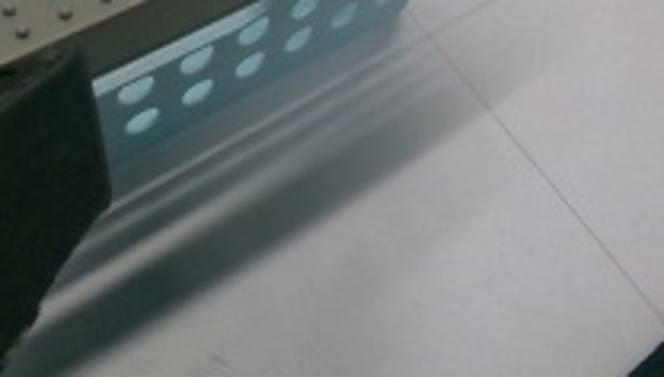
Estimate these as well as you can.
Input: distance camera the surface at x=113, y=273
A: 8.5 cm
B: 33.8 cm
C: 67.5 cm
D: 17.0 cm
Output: D
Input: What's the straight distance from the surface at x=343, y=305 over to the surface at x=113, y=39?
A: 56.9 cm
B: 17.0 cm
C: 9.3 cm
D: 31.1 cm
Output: C
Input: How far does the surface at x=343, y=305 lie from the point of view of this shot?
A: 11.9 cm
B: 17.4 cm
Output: B
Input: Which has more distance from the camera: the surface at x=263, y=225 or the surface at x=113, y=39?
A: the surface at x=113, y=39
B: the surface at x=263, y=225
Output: B
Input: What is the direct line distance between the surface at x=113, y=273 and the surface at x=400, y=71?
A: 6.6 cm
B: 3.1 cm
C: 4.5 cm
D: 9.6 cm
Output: D
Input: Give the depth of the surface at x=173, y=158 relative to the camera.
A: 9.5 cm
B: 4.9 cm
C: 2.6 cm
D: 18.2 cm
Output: D
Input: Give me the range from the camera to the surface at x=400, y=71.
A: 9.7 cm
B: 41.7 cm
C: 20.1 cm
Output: C
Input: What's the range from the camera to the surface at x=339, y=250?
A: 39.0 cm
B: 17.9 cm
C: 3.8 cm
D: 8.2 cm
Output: B
